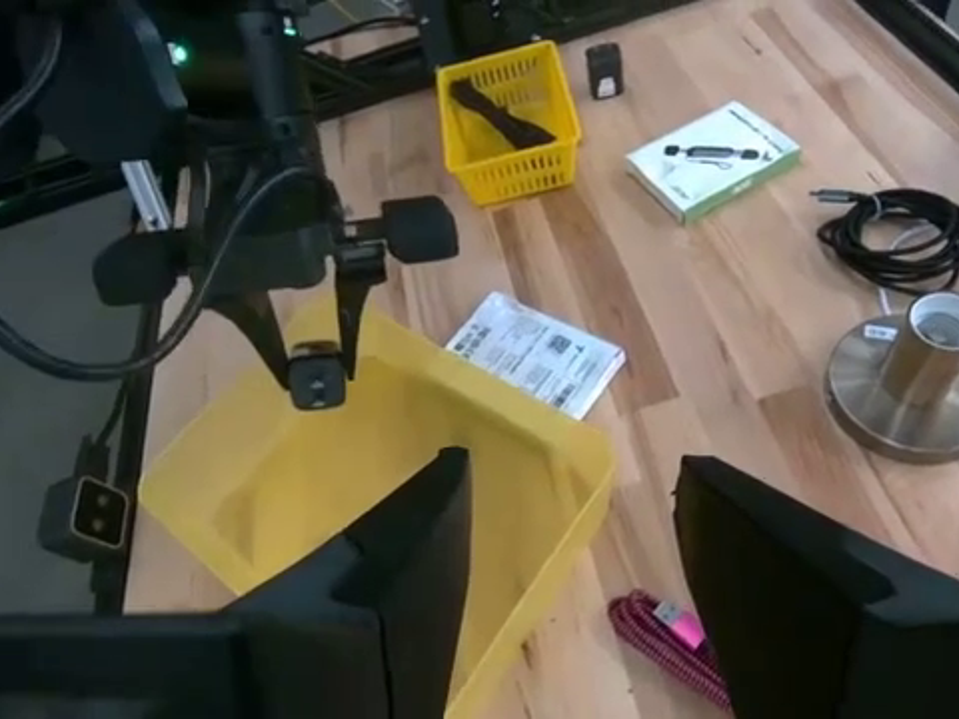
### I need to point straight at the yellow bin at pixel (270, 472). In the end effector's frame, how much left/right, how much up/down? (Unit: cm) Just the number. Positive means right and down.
[-19.5, 18.7]

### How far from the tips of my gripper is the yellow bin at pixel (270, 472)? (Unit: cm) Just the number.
42.0

